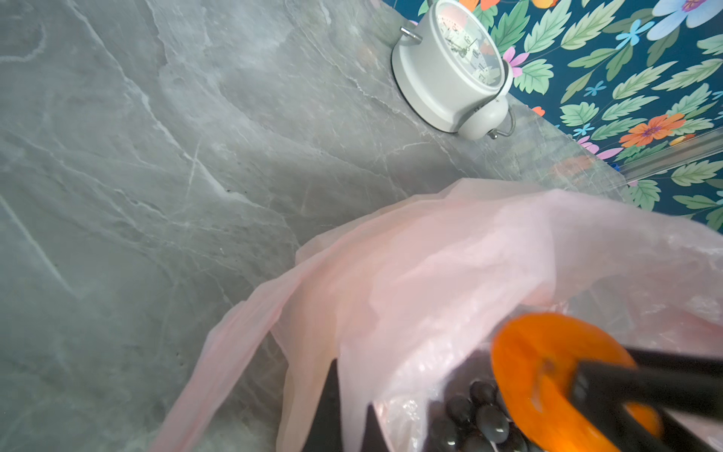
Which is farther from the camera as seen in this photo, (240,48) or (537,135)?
(537,135)

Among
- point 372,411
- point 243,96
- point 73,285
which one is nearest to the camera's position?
point 372,411

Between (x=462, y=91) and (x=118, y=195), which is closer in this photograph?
(x=118, y=195)

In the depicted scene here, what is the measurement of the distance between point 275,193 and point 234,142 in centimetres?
4.0

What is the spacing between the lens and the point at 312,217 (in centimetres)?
17.3

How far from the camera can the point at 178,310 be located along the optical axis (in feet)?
0.408

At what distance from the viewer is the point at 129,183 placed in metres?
0.130

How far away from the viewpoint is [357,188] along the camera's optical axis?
19.9 centimetres

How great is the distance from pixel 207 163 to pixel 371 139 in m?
0.131

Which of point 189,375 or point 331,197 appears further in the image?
point 331,197

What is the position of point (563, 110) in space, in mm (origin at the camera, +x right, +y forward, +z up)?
(404, 474, 205)

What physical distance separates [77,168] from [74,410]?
99 mm

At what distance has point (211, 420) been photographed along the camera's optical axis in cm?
11.8

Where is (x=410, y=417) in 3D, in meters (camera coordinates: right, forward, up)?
(0.037, 0.151, -0.105)

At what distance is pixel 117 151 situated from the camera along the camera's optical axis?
0.131 m

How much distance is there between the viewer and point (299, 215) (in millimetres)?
169

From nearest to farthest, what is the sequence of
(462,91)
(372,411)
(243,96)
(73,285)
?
(372,411) → (73,285) → (243,96) → (462,91)

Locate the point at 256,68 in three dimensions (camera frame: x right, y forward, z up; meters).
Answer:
(-0.067, 0.186, 0.109)

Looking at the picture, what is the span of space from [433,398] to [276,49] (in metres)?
0.260

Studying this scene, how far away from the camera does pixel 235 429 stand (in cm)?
12.2

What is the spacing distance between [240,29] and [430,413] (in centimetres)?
27.9

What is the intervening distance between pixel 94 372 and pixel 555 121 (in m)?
0.690

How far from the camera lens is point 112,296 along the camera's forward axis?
0.114 meters
